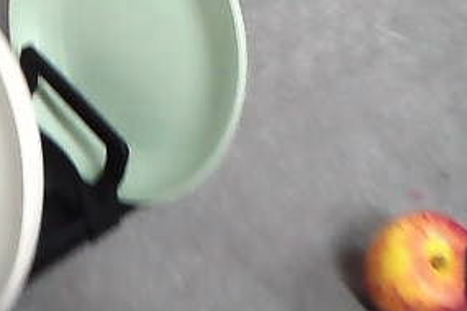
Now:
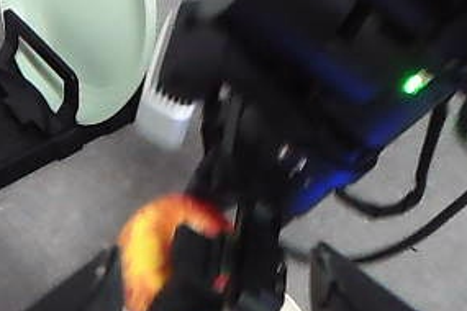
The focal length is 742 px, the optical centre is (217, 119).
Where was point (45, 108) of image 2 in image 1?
[73, 175]
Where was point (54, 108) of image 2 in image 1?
[87, 177]
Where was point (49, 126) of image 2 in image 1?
[83, 202]
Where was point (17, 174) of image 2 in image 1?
[39, 263]
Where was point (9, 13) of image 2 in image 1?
[28, 52]
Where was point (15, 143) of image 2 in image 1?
hidden
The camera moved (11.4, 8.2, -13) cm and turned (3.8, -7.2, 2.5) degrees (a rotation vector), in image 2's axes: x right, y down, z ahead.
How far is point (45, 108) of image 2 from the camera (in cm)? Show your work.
In image 1: (73, 175)
Lens distortion: small
With the camera's turn undone = (73, 175) rotated by (-3.8, 7.2, -2.5) degrees = (171, 228)
Shift in x = 171 - 45 = 126 px
Pixels from centre = 171 - 217 = -46 px
Depth = (focal length · move right - pixels from centre · move ahead) / shift = (742 · 11.4 - (-46) · (-13)) / 126 = (8458.8 - 598) / 126 = 7860.8 / 126 = 62.4 cm
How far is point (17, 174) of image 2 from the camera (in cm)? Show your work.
In image 1: (39, 263)
Lens distortion: small
With the camera's turn undone = (39, 263) rotated by (-3.8, 7.2, -2.5) degrees = (141, 317)
Shift in y = 317 - 174 = 143 px
Pixels from centre = 317 - 119 = 198 px
Depth = (focal length · move down - pixels from centre · move ahead) / shift = (742 · 8.2 - 198 · (-13)) / 143 = (6084.4 - (-2574)) / 143 = 8658.4 / 143 = 60.5 cm
